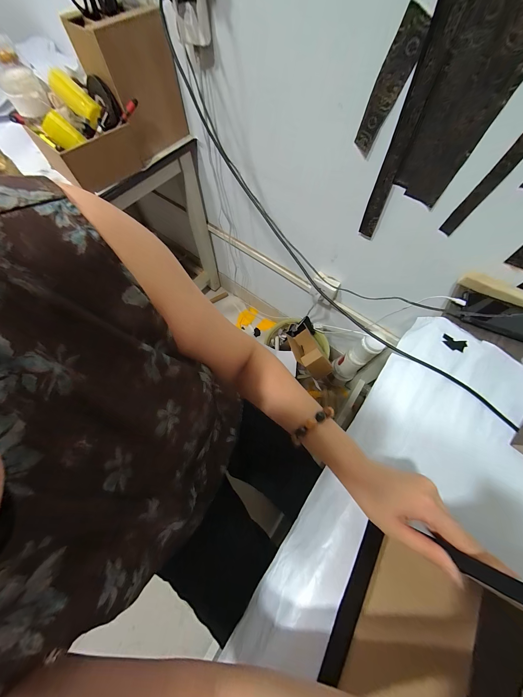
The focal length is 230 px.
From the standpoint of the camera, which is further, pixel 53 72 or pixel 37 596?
pixel 53 72

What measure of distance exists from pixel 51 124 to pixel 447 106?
0.795m

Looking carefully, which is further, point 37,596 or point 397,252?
point 397,252

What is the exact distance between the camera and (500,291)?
474mm

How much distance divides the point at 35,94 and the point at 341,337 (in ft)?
3.845

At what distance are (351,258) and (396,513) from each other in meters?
0.651

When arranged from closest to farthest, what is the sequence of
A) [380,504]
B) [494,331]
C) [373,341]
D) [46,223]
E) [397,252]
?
[46,223], [380,504], [494,331], [397,252], [373,341]

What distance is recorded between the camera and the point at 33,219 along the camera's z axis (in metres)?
0.145

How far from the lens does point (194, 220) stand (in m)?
1.022

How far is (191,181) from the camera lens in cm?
84.2

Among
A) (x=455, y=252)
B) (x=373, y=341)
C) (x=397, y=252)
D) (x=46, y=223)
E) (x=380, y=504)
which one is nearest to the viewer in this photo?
(x=46, y=223)

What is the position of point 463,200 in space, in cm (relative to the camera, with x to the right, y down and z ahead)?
(38.3, -28.0, 44.0)

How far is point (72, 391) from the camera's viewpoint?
0.156m

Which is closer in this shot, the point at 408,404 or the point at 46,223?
the point at 46,223

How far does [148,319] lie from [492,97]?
1.855 ft

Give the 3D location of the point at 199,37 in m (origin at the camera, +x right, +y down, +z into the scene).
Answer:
(-0.130, -0.652, 0.487)

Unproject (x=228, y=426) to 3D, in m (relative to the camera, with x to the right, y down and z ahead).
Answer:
(-0.064, 0.150, 0.447)

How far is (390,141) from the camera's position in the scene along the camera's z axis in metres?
0.442

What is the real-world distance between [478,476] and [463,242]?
1.478 feet

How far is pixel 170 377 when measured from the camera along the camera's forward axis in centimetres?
22.1

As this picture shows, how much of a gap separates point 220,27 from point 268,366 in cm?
69.2

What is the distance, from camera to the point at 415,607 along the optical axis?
0.295 m

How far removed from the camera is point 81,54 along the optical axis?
0.505 m
